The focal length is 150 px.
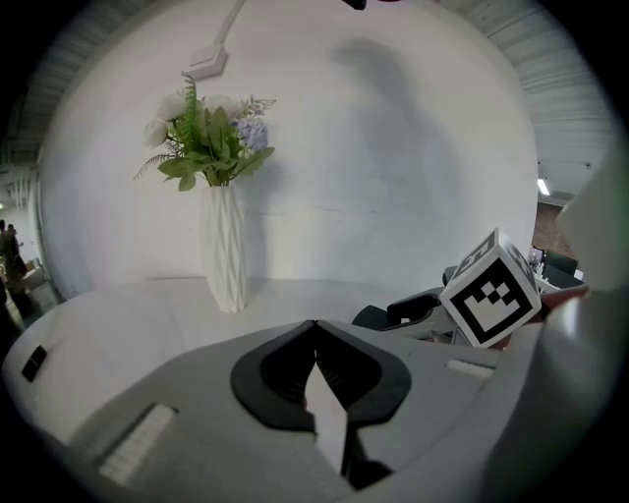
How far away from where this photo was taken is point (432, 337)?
11.3cm

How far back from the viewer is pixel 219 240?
0.606 feet

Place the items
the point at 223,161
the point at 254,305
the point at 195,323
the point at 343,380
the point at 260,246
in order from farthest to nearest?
the point at 260,246 > the point at 254,305 > the point at 195,323 > the point at 223,161 > the point at 343,380

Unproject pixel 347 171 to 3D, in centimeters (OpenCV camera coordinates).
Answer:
(7.5, -17.3, 30.0)

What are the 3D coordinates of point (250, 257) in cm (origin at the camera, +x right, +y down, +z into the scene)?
(-15.2, 2.0, 33.8)

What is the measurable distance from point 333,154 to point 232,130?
0.221m

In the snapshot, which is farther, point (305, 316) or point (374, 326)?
point (305, 316)

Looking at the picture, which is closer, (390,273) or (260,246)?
(260,246)

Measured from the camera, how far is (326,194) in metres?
0.312

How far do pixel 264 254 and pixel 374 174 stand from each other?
31.9 cm

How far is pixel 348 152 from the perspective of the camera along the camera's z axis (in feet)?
0.943

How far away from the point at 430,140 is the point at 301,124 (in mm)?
344

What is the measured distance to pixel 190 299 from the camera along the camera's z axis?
0.808 ft

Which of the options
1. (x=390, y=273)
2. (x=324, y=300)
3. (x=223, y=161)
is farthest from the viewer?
(x=390, y=273)

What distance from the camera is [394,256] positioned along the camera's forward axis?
36.6 centimetres

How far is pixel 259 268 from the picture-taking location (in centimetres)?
34.8

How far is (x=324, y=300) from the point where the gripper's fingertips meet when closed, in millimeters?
190

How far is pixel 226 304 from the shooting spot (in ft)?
0.723

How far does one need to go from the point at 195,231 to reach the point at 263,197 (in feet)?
0.638

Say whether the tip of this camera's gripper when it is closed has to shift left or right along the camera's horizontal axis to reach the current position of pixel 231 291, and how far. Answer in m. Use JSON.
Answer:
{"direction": "left", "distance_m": 0.139}

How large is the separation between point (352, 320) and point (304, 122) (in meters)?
0.409

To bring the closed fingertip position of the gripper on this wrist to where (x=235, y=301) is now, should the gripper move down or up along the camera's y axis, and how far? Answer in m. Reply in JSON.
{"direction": "down", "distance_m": 0.034}

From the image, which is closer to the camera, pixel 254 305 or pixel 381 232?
pixel 254 305

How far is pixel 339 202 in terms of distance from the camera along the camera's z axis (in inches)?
12.57

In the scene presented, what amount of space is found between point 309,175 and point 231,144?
0.610ft

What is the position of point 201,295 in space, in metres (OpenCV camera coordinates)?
(-0.238, 0.098, 0.265)

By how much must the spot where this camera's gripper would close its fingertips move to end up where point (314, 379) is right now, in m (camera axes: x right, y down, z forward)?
(-0.006, 0.099, 0.029)
